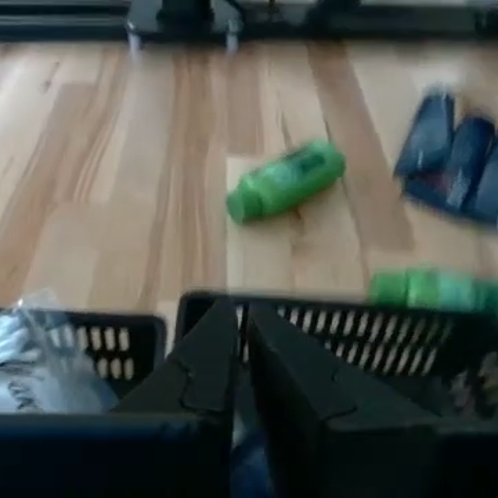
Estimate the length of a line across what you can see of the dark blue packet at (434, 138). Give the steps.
Actual span ≈ 3.4 cm
Edges: (410, 129), (449, 144)
Apparent span = √((449 - 410)² + (144 - 129)²) = 42 px
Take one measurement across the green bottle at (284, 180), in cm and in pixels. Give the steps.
Actual span ≈ 3.6 cm
Edges: (274, 161), (296, 204)
Apparent span = √((296 - 274)² + (204 - 161)²) = 48 px
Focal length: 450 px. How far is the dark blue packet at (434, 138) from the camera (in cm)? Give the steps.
Depth = focal length · actual span / apparent span = 450 · 3.4 / 42 = 36.4 cm
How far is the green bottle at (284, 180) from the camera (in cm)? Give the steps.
Depth = focal length · actual span / apparent span = 450 · 3.6 / 48 = 33.8 cm
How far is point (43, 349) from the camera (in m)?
0.194
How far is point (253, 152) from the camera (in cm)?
38.0
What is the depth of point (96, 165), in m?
0.371
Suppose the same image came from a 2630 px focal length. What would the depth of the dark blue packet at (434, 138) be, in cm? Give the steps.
Depth = focal length · actual span / apparent span = 2630 · 3.4 / 42 = 212.9 cm
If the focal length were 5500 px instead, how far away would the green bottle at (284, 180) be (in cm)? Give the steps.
Depth = focal length · actual span / apparent span = 5500 · 3.6 / 48 = 412.5 cm
